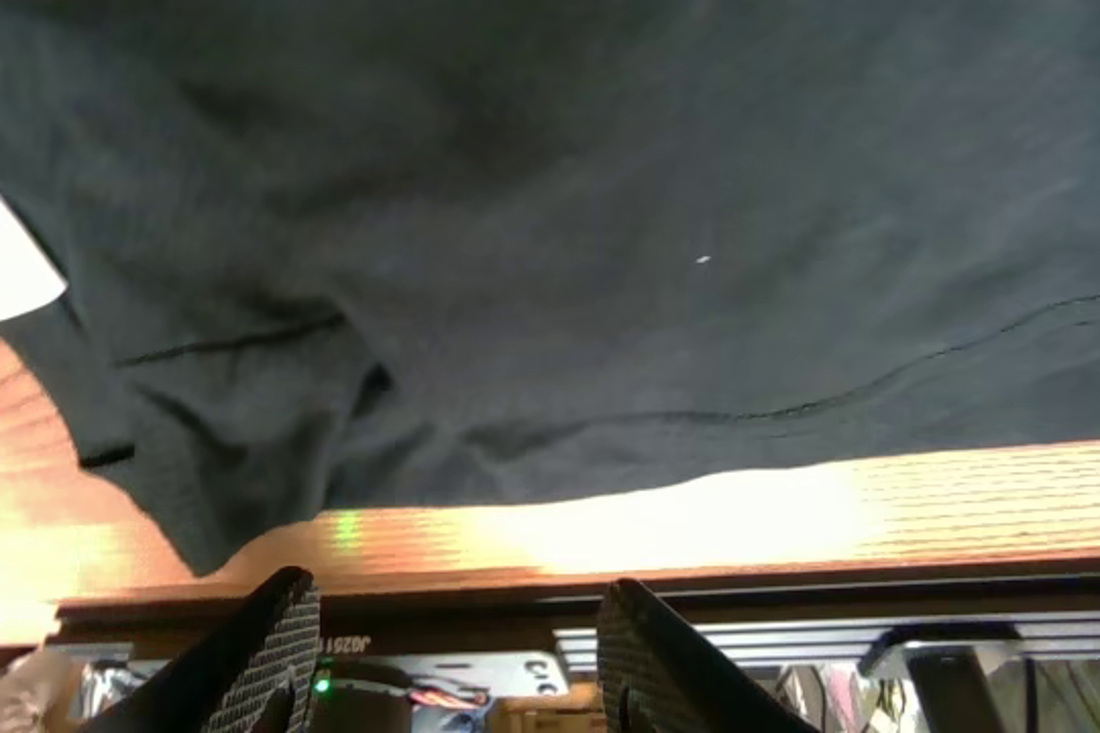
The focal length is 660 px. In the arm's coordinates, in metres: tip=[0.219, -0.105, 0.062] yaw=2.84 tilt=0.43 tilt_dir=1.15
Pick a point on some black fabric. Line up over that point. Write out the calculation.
Black fabric: pixel (563, 332)
Going straight down, the gripper lands at: (478, 270)
Offset right in the picture ≈ 0.019 m
Offset up in the picture ≈ -0.015 m
Picture right, in the arm's axes = (cos(yaw), sin(yaw)) = (cos(2.84), sin(2.84)) = (-0.955, 0.297)
Picture up, in the arm's axes = (-sin(yaw), cos(yaw)) = (-0.297, -0.955)
Move = offset right · picture right + offset up · picture up = 0.019 · (-0.955, 0.297) + (-0.015) · (-0.297, -0.955) = (-0.014, 0.020) m
Goal = tip + move = (0.219, -0.105) + (-0.014, 0.020) = (0.205, -0.085) m
Length of the move = √((-0.014)² + 0.020²) = 0.024 m
Lined up to begin with (within 0.02 m)? 0.024 ≥ 0.02, so no
